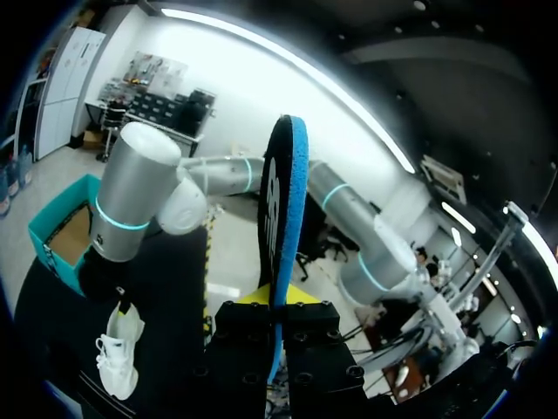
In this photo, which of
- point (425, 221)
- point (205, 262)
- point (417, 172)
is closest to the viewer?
point (205, 262)

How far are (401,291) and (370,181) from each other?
12.725 feet

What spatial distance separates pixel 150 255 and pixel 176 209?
51.2cm

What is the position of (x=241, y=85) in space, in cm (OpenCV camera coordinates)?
(-58.6, -194.3, 226.0)

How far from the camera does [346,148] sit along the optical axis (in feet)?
10.646

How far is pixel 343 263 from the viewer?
3394mm

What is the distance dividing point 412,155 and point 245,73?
375.9 centimetres

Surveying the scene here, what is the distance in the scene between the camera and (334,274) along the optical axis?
2827mm

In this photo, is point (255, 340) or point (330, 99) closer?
point (255, 340)

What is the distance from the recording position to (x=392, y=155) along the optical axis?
3.535 metres

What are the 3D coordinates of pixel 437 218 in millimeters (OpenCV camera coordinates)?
(5482, 151, 4678)

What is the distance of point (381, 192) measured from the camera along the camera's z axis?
402.2 centimetres

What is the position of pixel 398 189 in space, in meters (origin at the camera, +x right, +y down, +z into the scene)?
(3.116, -0.644, 4.114)

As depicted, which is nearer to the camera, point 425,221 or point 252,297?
point 252,297

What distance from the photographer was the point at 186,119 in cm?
202.5

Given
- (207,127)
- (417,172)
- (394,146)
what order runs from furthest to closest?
(417,172) > (394,146) > (207,127)

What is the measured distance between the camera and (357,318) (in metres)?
0.971

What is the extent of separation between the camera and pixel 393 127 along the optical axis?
2.844 m

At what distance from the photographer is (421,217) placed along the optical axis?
458.7 centimetres

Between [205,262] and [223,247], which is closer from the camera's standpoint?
[205,262]

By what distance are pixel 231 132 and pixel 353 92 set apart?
207.8 cm

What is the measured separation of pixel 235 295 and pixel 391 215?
14.644 ft

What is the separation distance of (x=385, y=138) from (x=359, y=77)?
1.311 m
